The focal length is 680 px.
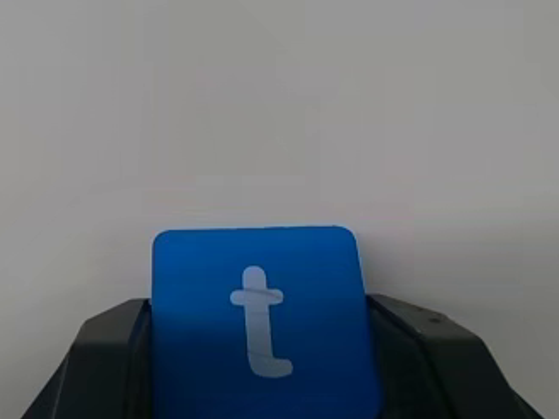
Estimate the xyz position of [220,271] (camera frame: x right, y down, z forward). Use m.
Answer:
(-0.009, 0.009, 0.098)

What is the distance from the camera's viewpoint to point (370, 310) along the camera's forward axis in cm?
9.6

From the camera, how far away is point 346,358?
0.092m

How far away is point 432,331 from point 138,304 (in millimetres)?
39

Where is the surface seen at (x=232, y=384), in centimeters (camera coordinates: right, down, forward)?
(-0.6, 2.3, 8.9)

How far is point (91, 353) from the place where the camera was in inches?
2.82

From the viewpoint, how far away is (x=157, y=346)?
0.298 ft

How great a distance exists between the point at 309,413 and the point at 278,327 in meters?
0.012

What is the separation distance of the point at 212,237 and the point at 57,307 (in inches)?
1.23

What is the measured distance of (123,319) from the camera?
8.3 cm

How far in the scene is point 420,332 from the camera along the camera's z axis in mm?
80

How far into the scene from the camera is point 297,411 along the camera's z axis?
88mm

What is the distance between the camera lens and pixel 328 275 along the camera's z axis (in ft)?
0.324

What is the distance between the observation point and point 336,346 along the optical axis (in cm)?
9.3

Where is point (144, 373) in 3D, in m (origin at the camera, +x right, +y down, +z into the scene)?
(-0.017, 0.020, 0.081)
